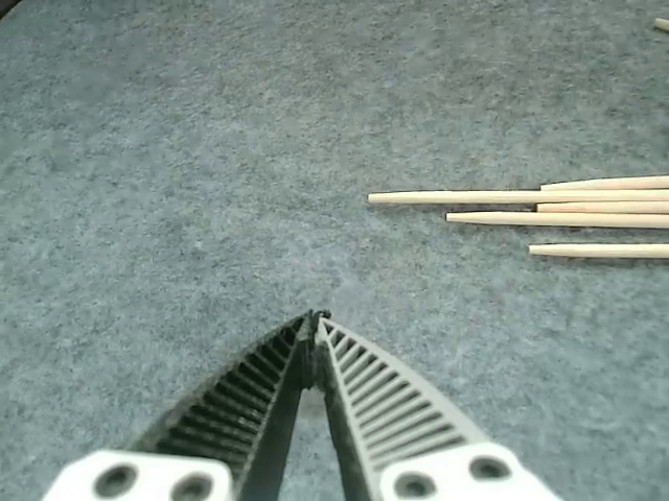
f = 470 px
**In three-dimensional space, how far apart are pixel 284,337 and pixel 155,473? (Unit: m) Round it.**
approx. 0.06 m

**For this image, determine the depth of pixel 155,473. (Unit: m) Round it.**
approx. 0.07 m

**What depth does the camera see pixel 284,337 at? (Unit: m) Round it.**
approx. 0.13 m

